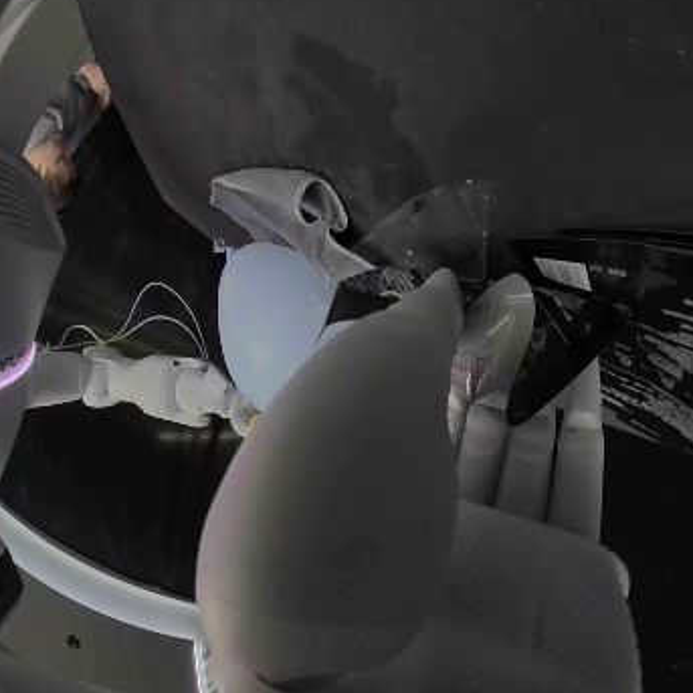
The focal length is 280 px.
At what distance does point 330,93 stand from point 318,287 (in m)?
0.186

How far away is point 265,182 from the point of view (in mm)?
212

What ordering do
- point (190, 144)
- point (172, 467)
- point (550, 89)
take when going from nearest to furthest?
point (550, 89) < point (190, 144) < point (172, 467)

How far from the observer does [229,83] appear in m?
0.149

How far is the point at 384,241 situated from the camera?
194mm

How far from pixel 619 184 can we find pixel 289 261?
0.296 meters

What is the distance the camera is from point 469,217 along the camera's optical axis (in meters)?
0.134

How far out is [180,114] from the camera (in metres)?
0.218

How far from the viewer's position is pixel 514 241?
0.406ft

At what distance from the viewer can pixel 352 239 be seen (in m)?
0.236

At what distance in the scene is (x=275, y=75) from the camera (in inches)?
4.99

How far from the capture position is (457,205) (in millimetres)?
133

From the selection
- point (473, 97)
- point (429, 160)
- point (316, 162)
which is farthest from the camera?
point (316, 162)

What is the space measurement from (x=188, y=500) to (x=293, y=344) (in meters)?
1.364

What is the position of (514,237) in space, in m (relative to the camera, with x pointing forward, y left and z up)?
(0.122, -0.086, 0.047)

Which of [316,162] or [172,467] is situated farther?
[172,467]

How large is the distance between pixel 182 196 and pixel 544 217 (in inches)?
24.34

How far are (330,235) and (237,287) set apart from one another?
14.1 centimetres

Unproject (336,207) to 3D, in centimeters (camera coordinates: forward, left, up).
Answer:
(20.7, 1.0, 8.7)

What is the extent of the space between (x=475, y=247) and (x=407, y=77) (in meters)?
0.090

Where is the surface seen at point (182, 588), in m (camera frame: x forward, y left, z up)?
(1.187, 0.958, -1.055)

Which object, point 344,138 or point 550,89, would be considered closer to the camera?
point 550,89

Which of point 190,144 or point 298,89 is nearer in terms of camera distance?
point 298,89
